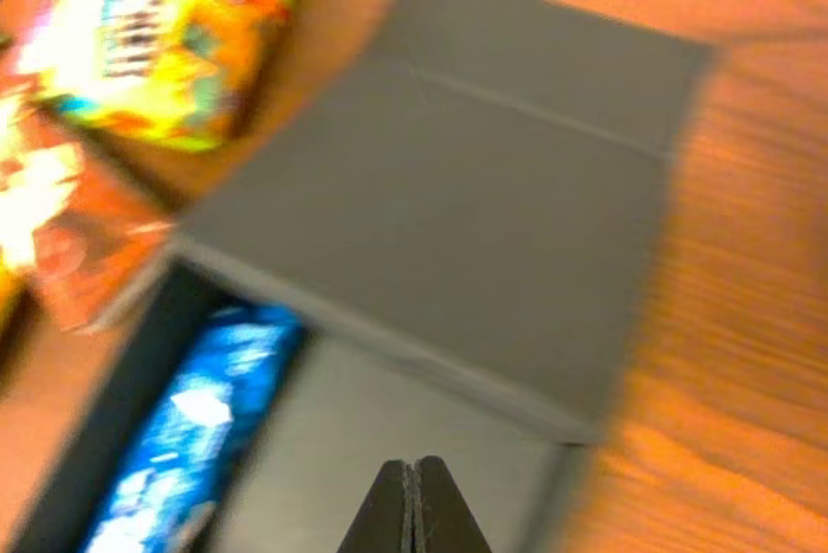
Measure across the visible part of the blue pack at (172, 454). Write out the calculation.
True span ~ 4.5 cm
Edges: (138, 436), (222, 482)
Apparent span = sqrt((222 - 138)**2 + (482 - 436)**2) = 96 px
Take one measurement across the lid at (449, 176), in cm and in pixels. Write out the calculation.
True span ~ 19.2 cm
Edges: (295, 119), (651, 251)
Apparent span = sqrt((651 - 295)**2 + (251 - 119)**2) = 380 px
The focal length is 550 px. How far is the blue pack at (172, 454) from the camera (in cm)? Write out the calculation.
Depth = focal length * true span / apparent span = 550 * 4.5 / 96 = 25.8 cm
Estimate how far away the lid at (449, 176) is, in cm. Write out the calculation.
Depth = focal length * true span / apparent span = 550 * 19.2 / 380 = 27.8 cm
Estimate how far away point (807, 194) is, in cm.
29.0
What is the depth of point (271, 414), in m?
0.29
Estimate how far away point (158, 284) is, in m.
0.24
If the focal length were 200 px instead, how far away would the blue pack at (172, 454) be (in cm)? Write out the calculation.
Depth = focal length * true span / apparent span = 200 * 4.5 / 96 = 9.4 cm
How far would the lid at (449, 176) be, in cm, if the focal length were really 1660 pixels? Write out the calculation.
Depth = focal length * true span / apparent span = 1660 * 19.2 / 380 = 83.9 cm
